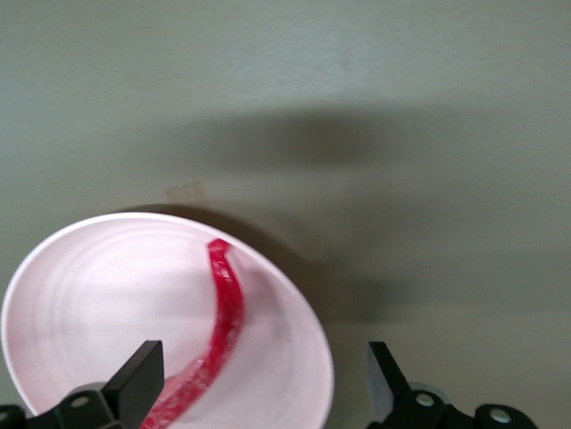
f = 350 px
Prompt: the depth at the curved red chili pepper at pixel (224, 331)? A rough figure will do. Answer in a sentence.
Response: From the lens, the curved red chili pepper at pixel (224, 331) is about 21 centimetres away.

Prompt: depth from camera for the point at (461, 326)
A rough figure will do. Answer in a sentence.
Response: In camera coordinates, the point at (461, 326) has a depth of 21 centimetres.

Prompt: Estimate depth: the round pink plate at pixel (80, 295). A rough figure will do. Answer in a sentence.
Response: The image puts the round pink plate at pixel (80, 295) at a depth of 21 centimetres.

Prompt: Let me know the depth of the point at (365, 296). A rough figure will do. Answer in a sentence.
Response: Seen from the camera, the point at (365, 296) lies at a depth of 21 centimetres.

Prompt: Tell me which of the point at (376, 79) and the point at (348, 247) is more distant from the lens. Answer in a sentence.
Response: Of the point at (376, 79) and the point at (348, 247), the one farther from the camera is the point at (348, 247).

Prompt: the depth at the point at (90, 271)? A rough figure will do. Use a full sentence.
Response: The distance between the camera and the point at (90, 271) comes out to 21 centimetres.

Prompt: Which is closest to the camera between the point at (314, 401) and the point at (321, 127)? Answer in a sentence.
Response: Of the point at (314, 401) and the point at (321, 127), the lower depth value goes to the point at (321, 127).

